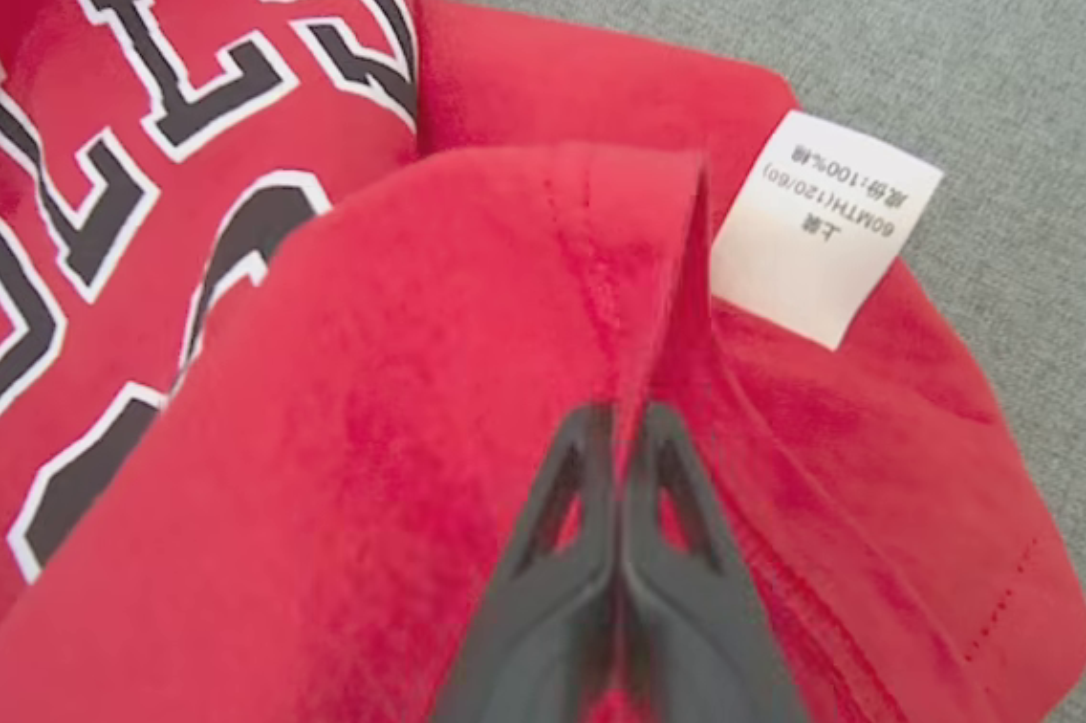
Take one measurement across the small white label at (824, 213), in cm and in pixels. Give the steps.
Physical size: about 3.1 cm
Edges: (766, 319), (868, 136)
Size in the image = sqrt((868 - 766)^2 + (319 - 136)^2) = 210 px
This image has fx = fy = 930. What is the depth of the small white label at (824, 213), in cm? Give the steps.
Depth = focal length * physical size / size in the image = 930 * 3.1 / 210 = 13.7 cm
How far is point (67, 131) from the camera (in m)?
0.172
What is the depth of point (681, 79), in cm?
17.5
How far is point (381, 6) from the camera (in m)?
0.171
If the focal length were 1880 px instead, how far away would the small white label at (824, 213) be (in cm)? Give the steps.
Depth = focal length * physical size / size in the image = 1880 * 3.1 / 210 = 27.8 cm
